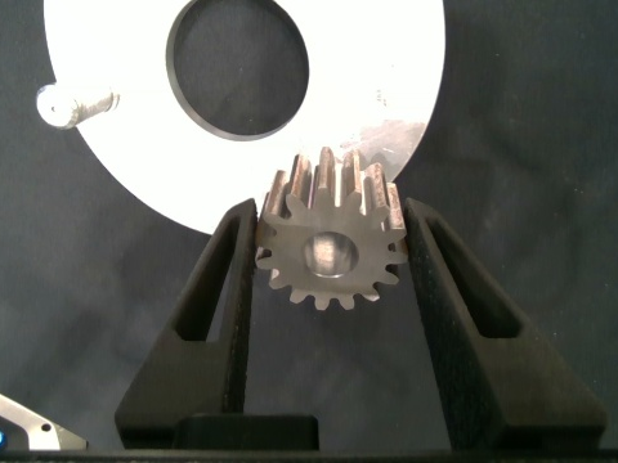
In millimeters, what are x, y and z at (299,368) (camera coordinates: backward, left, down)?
(-220, 5, 72)

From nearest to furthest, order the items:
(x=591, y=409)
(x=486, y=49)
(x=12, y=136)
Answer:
(x=591, y=409) → (x=486, y=49) → (x=12, y=136)

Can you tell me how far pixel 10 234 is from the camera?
0.195 meters

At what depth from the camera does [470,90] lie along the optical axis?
0.145 metres

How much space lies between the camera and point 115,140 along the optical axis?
158 millimetres

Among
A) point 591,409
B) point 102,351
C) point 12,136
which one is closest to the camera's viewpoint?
point 591,409

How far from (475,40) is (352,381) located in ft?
0.545

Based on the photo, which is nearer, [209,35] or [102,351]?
[209,35]

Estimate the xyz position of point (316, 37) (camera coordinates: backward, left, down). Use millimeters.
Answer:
(-133, -2, -62)

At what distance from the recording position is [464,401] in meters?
0.079

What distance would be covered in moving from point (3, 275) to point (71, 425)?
0.398ft

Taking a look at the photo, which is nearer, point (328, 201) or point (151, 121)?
point (328, 201)

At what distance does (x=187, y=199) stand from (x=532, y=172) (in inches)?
5.21

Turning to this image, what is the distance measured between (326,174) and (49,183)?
138mm

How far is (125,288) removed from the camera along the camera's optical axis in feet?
0.672

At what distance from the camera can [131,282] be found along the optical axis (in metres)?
0.202

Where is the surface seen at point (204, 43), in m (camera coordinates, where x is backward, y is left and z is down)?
(-0.144, 0.037, -0.066)

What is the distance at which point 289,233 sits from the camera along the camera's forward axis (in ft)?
0.363

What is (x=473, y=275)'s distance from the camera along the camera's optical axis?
9.3 centimetres

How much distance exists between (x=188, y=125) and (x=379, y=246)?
0.285 feet

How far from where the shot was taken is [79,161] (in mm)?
173

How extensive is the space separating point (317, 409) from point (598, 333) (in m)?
0.142

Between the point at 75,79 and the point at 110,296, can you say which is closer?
the point at 75,79
